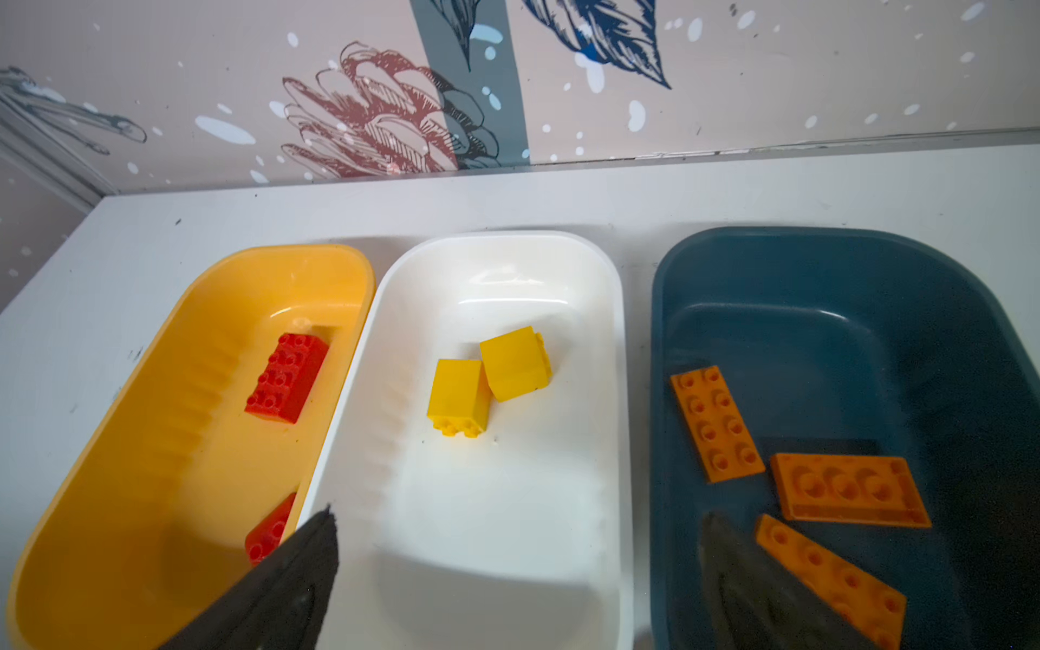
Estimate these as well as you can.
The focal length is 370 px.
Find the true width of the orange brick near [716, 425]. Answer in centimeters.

3.2 centimeters

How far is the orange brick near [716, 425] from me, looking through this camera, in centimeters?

22.5 centimeters

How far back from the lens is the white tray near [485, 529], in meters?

0.226 meters

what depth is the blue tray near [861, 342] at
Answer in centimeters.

24.1 centimeters

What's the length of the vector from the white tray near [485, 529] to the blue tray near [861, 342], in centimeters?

27.1 centimeters

